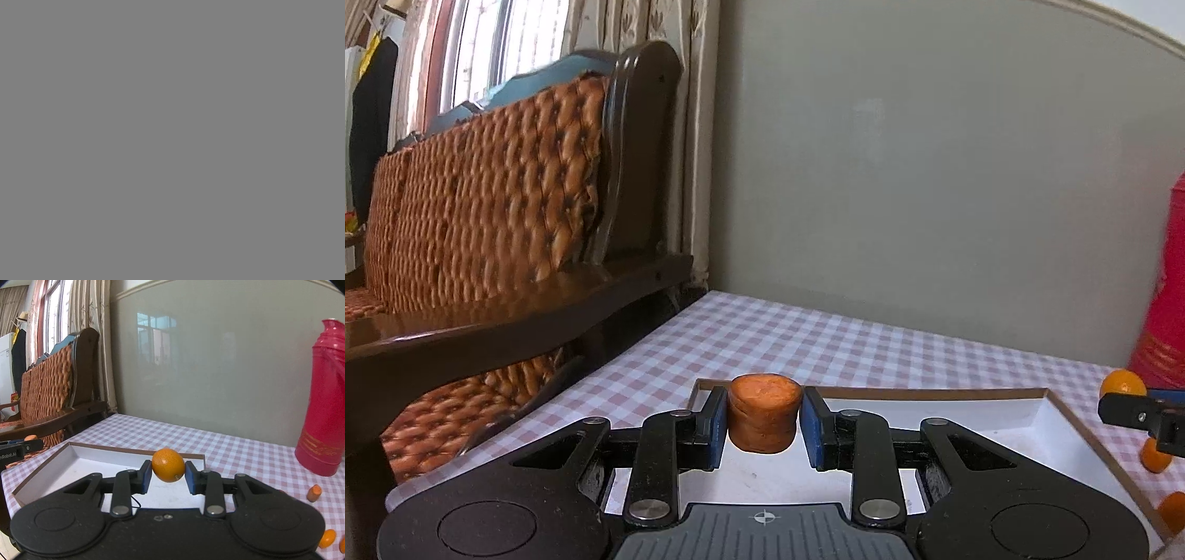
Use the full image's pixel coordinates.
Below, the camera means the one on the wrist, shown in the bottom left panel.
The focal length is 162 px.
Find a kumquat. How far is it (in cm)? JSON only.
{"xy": [168, 465], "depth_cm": 12.7}
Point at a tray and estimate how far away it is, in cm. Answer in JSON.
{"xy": [64, 463], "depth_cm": 32.2}
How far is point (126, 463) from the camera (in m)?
0.334
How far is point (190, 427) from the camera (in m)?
0.569
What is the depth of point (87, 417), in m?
0.596
